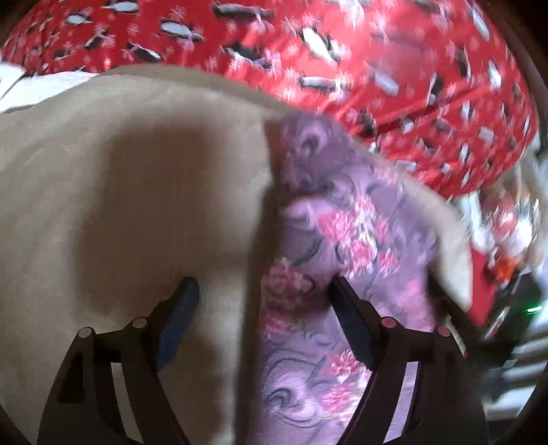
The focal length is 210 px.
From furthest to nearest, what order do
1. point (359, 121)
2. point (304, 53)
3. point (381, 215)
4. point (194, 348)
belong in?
point (359, 121) > point (304, 53) > point (381, 215) > point (194, 348)

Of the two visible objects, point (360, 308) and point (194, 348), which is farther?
point (194, 348)

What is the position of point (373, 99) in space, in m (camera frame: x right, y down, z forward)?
(0.131, -0.152, 0.196)

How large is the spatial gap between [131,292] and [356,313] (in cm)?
11.3

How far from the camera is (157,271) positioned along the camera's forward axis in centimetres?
10.5

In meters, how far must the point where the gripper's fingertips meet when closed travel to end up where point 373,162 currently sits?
0.111

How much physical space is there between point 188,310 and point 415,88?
0.298 meters

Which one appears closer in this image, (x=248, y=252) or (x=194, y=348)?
(x=194, y=348)

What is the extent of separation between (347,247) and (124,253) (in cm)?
12.2

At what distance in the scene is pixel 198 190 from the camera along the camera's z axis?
0.125 metres

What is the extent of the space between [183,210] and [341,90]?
8.57 inches

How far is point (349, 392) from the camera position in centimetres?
9.2

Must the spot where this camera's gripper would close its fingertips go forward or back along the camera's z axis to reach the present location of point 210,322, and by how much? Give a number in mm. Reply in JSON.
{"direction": "back", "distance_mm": 24}

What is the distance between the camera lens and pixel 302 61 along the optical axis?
0.566ft

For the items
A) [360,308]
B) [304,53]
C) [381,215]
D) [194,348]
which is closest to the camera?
[360,308]

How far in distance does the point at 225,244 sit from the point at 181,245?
0.085ft

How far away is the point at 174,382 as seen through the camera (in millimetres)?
88

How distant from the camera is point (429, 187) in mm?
322

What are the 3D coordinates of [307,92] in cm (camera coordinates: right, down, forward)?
(5.1, -15.8, 21.3)

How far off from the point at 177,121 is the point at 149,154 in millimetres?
34

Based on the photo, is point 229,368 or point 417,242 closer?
point 229,368

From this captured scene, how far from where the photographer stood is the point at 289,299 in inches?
3.83

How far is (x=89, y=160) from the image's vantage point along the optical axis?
100mm

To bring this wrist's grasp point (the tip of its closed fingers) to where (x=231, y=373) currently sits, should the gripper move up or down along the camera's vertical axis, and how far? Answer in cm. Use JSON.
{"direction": "down", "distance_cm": 5.1}

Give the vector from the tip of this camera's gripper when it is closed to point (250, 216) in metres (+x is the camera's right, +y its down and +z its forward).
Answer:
(-0.008, -0.040, 0.002)

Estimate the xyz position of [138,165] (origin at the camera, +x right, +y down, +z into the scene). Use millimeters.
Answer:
(-80, -38, 114)

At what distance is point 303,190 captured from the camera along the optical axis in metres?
0.115
